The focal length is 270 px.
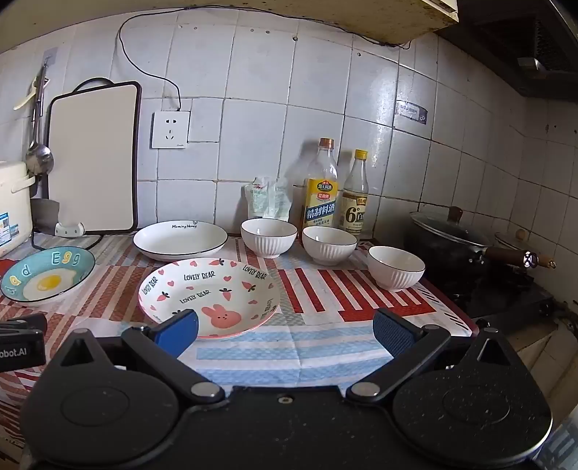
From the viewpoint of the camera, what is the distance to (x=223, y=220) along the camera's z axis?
66.8 cm

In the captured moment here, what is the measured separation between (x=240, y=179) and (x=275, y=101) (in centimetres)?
20.8

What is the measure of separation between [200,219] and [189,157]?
0.516 ft

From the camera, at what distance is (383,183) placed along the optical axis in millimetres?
729

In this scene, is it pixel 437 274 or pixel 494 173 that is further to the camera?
pixel 494 173

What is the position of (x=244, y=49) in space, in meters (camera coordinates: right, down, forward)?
(-0.101, -0.441, 0.530)

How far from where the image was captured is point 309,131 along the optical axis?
637 millimetres

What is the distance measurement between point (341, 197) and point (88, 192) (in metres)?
0.64

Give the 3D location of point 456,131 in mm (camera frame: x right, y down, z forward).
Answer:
(548, -347, 722)

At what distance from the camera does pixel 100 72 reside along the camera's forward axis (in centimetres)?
45.5

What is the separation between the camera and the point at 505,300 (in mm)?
596

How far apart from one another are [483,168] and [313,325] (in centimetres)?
89.4

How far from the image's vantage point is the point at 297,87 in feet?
1.94

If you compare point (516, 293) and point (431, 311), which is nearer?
point (431, 311)

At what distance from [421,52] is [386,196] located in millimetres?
478

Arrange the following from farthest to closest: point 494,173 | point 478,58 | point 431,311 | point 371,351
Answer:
point 494,173, point 478,58, point 431,311, point 371,351

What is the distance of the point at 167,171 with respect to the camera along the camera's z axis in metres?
0.59

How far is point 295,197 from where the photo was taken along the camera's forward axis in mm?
678

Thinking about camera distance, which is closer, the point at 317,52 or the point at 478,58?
the point at 317,52

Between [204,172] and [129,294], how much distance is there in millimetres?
354

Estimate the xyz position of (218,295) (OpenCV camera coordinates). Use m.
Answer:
(-0.105, 0.089, 0.387)

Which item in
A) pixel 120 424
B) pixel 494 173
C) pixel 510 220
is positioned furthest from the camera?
pixel 510 220

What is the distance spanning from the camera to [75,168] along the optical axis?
1.615 ft
